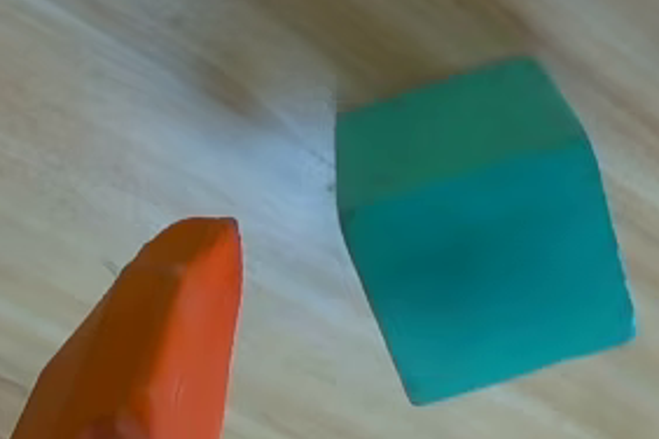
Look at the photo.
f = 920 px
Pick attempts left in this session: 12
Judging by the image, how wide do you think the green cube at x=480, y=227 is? ~40 mm.
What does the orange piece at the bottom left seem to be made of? It seems to be made of plastic.
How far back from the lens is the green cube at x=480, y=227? ~142 mm.
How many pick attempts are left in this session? There are 12 pick attempts left.
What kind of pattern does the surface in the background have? streaky wood grain
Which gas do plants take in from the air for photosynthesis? Plants take in carbon dioxide for photosynthesis.
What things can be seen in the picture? a teal cube, an orange gripper finger, a wood-look surface
